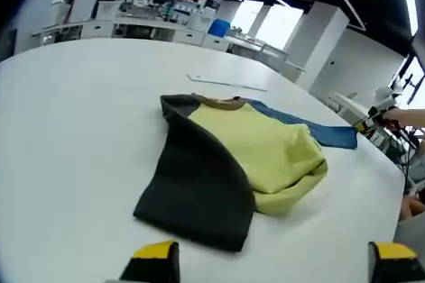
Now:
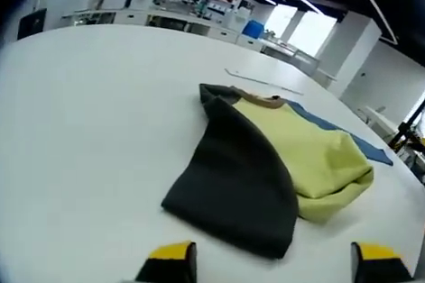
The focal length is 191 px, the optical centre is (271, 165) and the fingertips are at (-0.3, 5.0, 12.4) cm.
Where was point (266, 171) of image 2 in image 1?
[223, 174]
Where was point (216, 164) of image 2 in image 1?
[177, 173]
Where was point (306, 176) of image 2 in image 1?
[263, 173]
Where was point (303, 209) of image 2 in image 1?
[260, 204]
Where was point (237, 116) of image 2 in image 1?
[193, 127]
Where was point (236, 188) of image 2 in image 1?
[197, 193]
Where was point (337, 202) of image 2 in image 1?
[293, 195]
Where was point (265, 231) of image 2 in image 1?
[225, 228]
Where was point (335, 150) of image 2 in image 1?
[292, 145]
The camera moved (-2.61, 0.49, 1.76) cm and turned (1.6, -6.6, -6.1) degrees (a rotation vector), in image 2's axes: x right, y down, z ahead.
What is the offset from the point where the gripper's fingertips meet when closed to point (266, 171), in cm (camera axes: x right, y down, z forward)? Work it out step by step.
In image 1: (223, 174)
Lens distortion: too large to triangulate
Estimated depth ≈ 19.7 cm
Right of the camera = (x - centre x) · depth / focal length = (266 - 271) · 19.7 / 191 = -0.5 cm
Down from the camera = (y - centre y) · depth / focal length = (171 - 165) · 19.7 / 191 = 0.6 cm
From the fingertips = (right, down, depth) - fingertips = (-0.5, 0.6, 19.7) - (-0.3, 5.0, 12.4) = (-0.2, -4.4, 7.3) cm
Between the fingers? no
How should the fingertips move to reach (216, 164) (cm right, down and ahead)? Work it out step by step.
In image 1: (177, 173)
Lens distortion: too large to triangulate
Estimated depth ≈ 18.4 cm
Right of the camera ≈ -5.5 cm
Down from the camera ≈ -0.1 cm
From the fingertips = (right, down, depth) - fingertips = (-5.5, -0.1, 18.4) - (-0.3, 5.0, 12.4) = (-5.2, -5.1, 6.0) cm
Between the fingers? no
